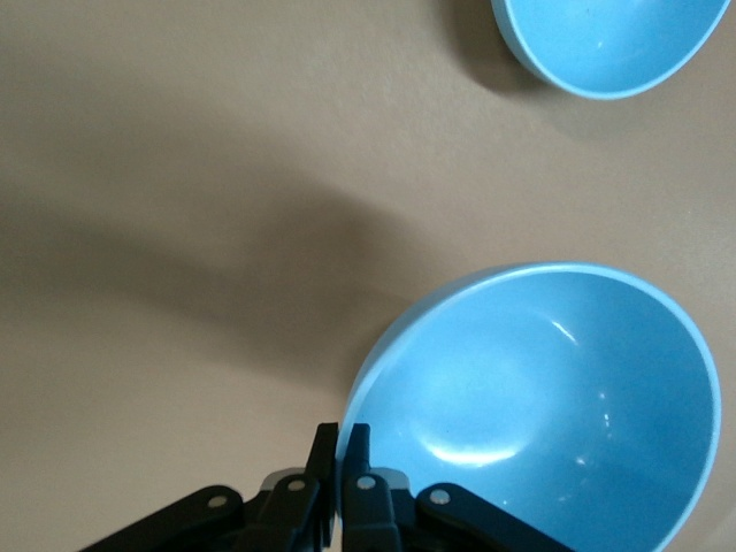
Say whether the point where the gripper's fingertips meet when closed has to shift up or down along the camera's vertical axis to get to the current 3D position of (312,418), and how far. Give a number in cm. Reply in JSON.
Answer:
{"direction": "down", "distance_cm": 4.4}

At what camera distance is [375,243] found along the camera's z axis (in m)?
0.303

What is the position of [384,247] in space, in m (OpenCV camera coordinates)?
(0.009, -0.023, 0.306)

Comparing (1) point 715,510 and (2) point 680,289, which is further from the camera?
(1) point 715,510

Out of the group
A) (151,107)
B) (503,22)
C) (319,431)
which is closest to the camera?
(319,431)

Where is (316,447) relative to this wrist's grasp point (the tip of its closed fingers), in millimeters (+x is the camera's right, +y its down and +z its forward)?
(-7, -9, -23)

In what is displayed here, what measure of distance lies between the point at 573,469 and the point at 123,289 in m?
0.270

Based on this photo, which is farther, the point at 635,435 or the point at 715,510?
the point at 715,510

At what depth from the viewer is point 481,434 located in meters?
0.180

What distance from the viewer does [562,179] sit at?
1.024 feet

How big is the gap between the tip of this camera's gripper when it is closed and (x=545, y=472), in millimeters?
82

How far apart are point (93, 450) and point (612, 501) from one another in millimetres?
332

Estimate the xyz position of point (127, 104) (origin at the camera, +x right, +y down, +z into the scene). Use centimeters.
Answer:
(-13.6, -9.8, 24.6)

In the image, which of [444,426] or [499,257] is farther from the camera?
[499,257]

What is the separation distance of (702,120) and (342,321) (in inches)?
11.58

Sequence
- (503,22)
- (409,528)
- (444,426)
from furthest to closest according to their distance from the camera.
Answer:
(503,22)
(444,426)
(409,528)

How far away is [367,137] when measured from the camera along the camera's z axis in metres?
0.277

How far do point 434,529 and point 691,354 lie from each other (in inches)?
3.96

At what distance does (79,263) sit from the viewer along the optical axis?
0.271 m

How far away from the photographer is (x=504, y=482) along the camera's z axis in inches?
7.06

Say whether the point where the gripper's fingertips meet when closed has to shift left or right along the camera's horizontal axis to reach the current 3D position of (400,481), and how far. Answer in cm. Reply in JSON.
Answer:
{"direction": "right", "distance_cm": 1.9}

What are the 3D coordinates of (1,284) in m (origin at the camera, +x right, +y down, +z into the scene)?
(-0.223, 0.002, 0.267)

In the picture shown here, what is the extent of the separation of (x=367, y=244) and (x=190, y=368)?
0.151m

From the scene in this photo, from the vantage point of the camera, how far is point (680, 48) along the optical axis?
24.6 cm

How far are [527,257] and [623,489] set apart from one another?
0.635ft

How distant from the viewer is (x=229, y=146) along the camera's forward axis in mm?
264

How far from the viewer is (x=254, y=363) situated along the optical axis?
31.9 centimetres
